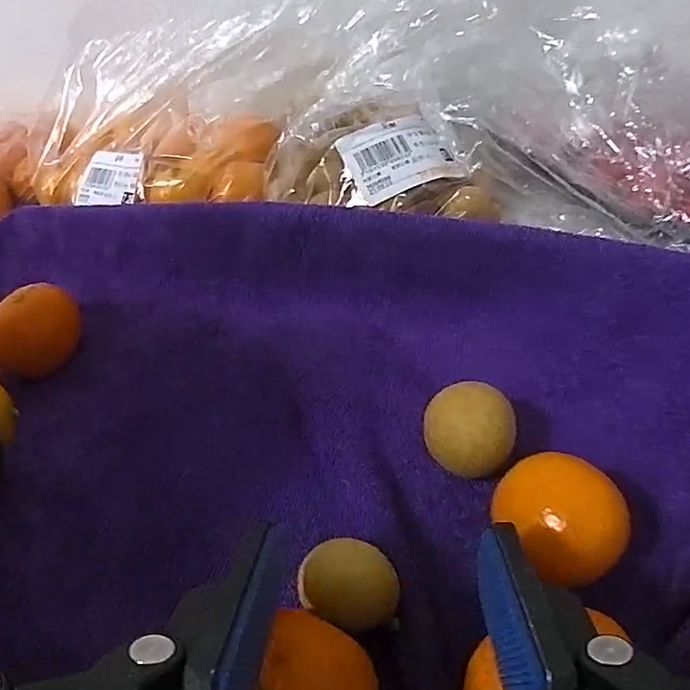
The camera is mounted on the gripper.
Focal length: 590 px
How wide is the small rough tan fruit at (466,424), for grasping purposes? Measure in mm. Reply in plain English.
The width of the small rough tan fruit at (466,424) is 26 millimetres.
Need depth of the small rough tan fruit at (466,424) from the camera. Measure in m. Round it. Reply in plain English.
From where the picture was taken, the small rough tan fruit at (466,424) is about 0.16 metres away.
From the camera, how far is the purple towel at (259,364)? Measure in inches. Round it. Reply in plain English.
Along the camera's viewing axis, the purple towel at (259,364) is 8 inches out.
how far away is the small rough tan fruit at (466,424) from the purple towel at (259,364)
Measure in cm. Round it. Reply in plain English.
The distance of the purple towel at (259,364) from the small rough tan fruit at (466,424) is about 8 centimetres.
